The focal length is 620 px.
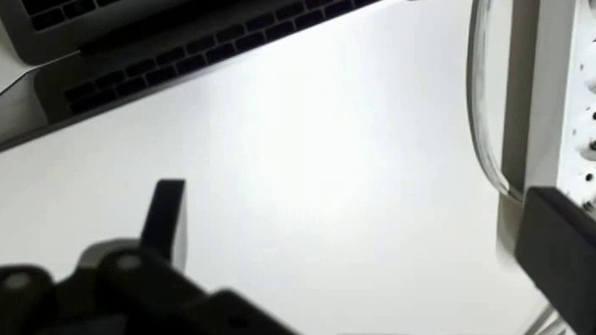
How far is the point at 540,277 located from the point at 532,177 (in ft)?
0.97

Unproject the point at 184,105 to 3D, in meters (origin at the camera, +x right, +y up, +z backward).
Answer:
(-0.071, 0.039, -0.382)

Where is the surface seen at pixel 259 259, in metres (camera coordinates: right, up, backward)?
(-0.027, -0.063, -0.428)

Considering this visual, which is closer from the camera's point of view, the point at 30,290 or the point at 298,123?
the point at 30,290

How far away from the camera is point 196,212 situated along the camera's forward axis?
0.41m

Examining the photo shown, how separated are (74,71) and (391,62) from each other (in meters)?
0.21

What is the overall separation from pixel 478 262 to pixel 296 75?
198 millimetres

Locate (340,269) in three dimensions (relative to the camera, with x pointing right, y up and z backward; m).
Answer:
(0.029, -0.071, -0.445)

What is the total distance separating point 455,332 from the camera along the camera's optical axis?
48.6 cm

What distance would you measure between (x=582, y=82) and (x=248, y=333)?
0.36 metres

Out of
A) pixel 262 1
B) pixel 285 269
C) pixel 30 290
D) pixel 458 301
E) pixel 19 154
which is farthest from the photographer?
pixel 458 301

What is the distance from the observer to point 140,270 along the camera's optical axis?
0.365 feet

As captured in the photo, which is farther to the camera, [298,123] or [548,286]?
[298,123]

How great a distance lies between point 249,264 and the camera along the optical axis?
0.43 metres

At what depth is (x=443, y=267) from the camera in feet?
1.52

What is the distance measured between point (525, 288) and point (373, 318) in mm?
118

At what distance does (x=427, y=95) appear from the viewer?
0.42m

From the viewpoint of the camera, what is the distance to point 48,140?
369mm

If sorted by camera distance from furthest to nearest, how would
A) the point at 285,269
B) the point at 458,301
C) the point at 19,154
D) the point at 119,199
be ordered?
the point at 458,301 > the point at 285,269 > the point at 119,199 > the point at 19,154

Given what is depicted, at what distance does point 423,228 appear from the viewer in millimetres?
451

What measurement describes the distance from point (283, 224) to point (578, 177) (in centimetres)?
19.3

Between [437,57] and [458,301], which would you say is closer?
[437,57]

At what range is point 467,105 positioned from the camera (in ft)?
1.41
